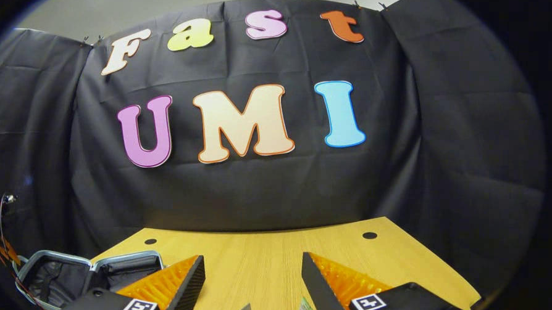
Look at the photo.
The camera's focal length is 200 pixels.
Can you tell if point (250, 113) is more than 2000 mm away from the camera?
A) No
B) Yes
A) No
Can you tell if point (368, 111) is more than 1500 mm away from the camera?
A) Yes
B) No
B) No
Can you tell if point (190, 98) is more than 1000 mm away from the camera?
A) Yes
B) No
B) No
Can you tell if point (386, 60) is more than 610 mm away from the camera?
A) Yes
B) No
A) Yes
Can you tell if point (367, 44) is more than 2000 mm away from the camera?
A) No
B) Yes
A) No
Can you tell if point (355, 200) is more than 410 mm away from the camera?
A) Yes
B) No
A) Yes
